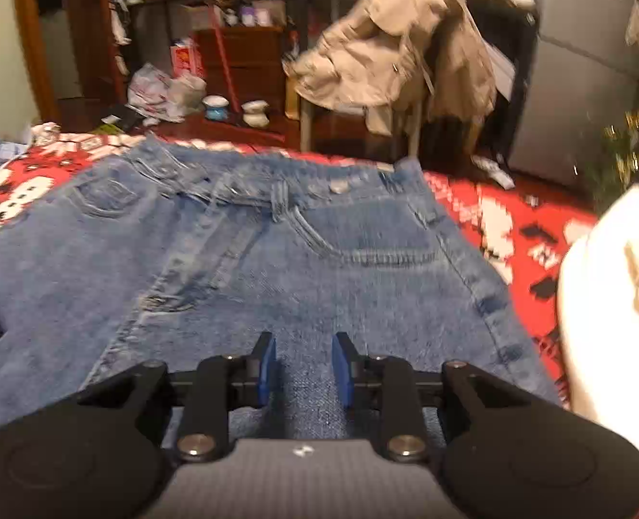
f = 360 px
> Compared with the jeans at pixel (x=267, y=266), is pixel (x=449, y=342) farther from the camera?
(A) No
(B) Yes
A
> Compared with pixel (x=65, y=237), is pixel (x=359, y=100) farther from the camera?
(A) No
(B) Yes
B
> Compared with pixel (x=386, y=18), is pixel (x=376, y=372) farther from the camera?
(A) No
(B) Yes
A
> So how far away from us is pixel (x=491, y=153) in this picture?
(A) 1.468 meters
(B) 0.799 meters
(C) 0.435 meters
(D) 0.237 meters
A
